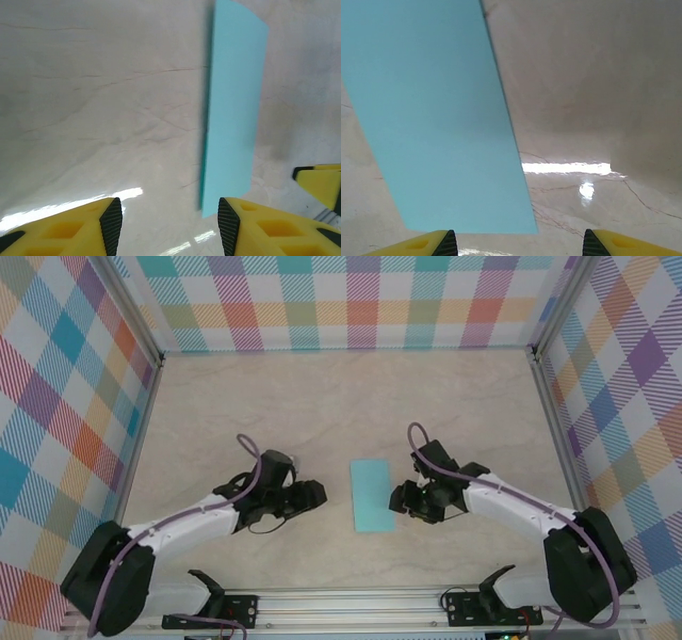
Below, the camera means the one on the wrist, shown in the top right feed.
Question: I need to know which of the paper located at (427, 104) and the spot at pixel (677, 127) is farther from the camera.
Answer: the paper located at (427, 104)

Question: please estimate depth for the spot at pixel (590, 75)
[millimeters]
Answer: 105mm

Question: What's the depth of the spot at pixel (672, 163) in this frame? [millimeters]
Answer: 102mm

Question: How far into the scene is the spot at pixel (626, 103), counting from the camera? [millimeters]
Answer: 103mm

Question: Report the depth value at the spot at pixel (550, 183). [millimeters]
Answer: 129mm

